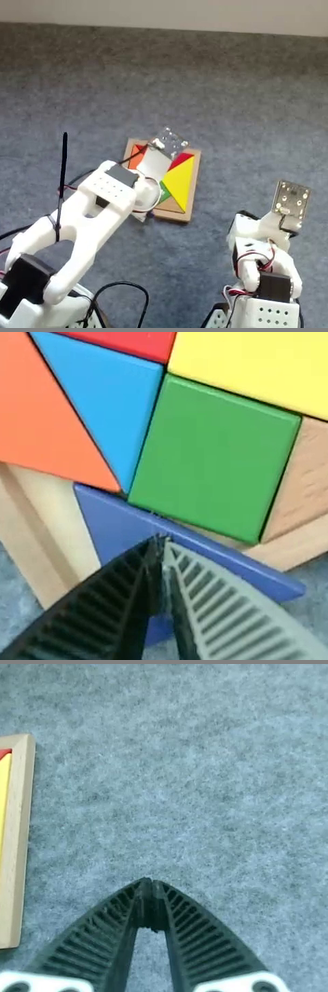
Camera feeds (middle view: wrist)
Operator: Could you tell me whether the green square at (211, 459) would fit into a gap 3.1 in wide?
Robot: yes
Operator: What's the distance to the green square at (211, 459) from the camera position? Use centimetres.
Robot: approx. 12.3 cm
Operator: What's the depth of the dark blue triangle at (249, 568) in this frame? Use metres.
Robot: approx. 0.127 m
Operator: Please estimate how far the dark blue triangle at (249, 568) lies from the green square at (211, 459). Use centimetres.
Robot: approx. 3.0 cm
